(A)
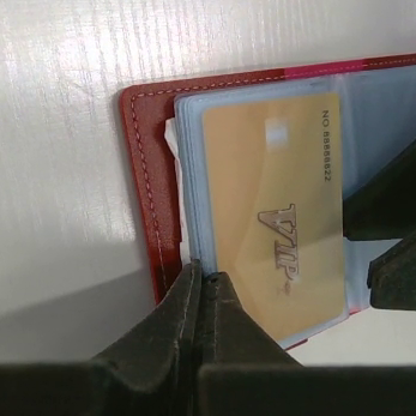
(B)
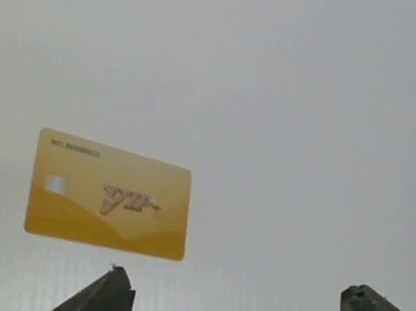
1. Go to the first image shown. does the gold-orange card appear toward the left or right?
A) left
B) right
B
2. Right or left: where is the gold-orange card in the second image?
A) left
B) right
A
